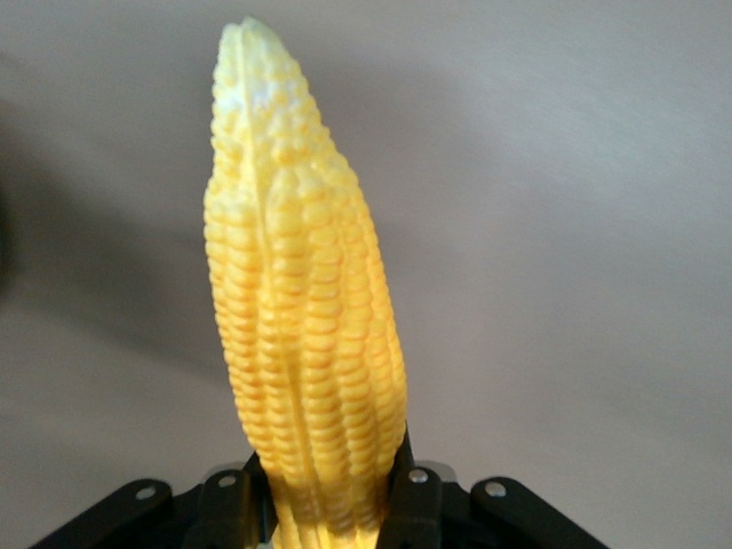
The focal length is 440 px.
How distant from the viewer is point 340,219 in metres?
0.106

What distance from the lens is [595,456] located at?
33.9 cm

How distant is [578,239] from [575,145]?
5.8 cm

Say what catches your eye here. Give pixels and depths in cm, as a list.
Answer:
- cob (303,343): 11.1 cm

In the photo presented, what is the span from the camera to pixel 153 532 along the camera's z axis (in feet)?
0.330

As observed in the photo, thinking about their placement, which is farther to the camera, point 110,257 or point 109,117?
point 110,257

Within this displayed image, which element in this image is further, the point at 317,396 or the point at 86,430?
the point at 86,430

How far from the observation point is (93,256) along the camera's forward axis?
327 mm

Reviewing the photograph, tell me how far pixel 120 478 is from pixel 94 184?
284mm

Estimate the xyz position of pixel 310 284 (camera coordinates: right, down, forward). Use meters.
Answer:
(-0.014, 0.002, 0.106)

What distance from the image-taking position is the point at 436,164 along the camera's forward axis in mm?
270

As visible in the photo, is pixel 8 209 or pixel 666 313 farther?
pixel 8 209

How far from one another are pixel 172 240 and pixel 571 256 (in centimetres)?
27.1

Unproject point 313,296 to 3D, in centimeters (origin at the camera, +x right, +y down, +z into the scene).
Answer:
(-1.3, 0.5, 10.7)

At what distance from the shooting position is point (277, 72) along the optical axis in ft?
0.341

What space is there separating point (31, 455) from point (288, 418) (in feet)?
1.479

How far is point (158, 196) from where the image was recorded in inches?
11.87

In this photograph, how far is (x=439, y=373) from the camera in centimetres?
32.7
